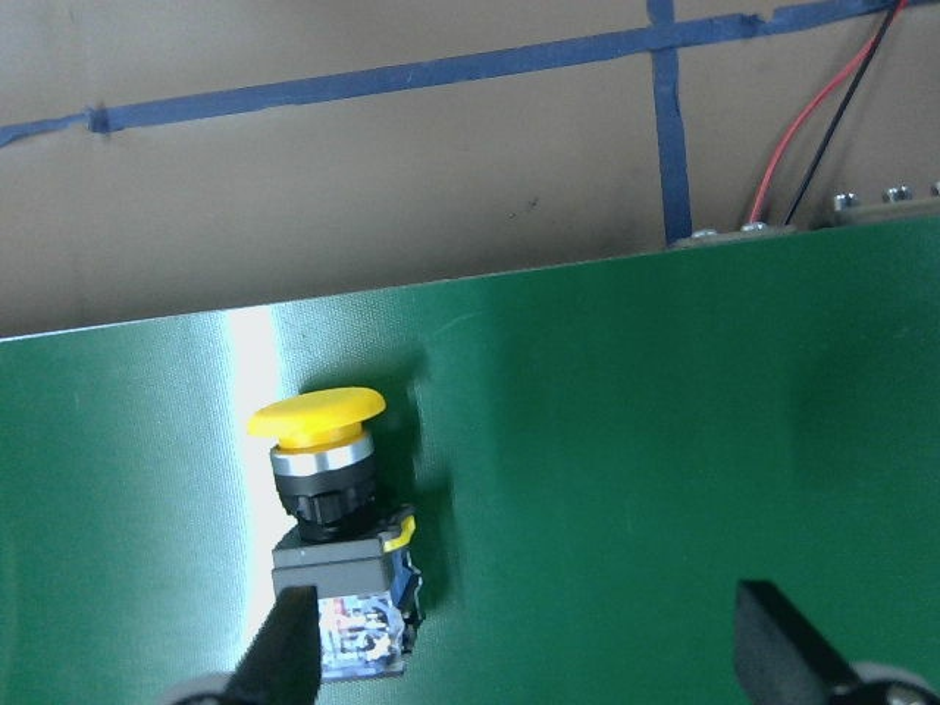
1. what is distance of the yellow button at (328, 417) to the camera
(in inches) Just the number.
7.6
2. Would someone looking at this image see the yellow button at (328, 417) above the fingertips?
yes
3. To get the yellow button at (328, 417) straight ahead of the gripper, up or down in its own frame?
up
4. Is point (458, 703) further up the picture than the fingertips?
no
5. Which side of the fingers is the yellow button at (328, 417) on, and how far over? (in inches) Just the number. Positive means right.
-2.1
